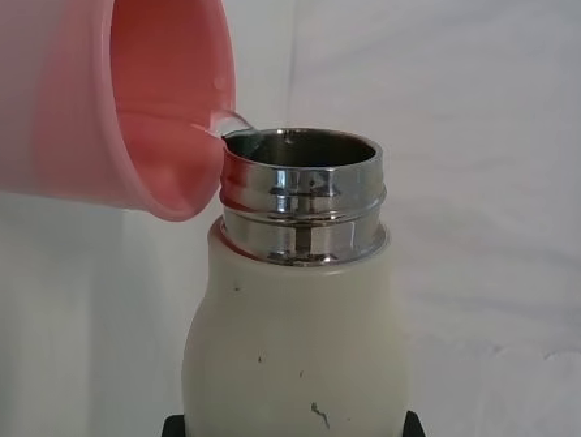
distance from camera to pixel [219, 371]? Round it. I'd say 0.13 meters.
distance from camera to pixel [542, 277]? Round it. I'd say 0.44 meters.
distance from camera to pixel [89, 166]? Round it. I'd say 0.11 meters.
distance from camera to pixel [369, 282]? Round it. I'd say 0.12 meters.
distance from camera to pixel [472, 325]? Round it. I'd say 0.45 meters.
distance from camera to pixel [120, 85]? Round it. I'd say 0.16 meters.
